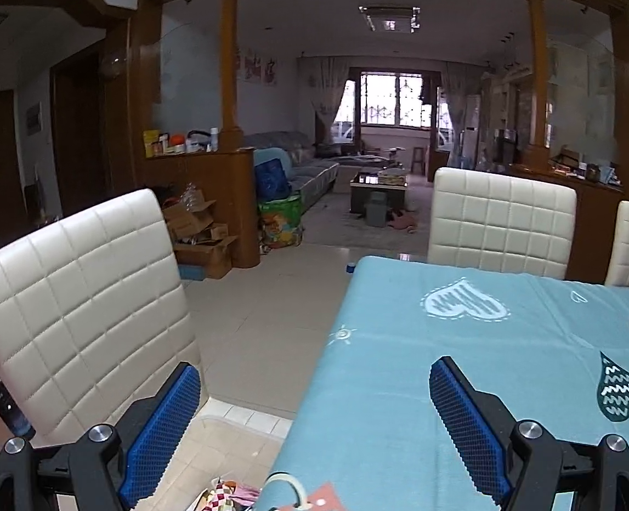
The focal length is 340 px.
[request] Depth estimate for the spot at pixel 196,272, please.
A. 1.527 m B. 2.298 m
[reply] B
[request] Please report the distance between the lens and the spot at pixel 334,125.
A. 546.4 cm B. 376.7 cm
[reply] A
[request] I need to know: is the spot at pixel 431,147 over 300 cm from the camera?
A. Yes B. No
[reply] A
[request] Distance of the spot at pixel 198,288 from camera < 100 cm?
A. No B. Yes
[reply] A
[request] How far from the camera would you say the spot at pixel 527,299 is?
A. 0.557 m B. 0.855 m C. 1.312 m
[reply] A
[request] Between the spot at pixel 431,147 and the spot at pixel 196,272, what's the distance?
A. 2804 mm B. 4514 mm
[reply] B
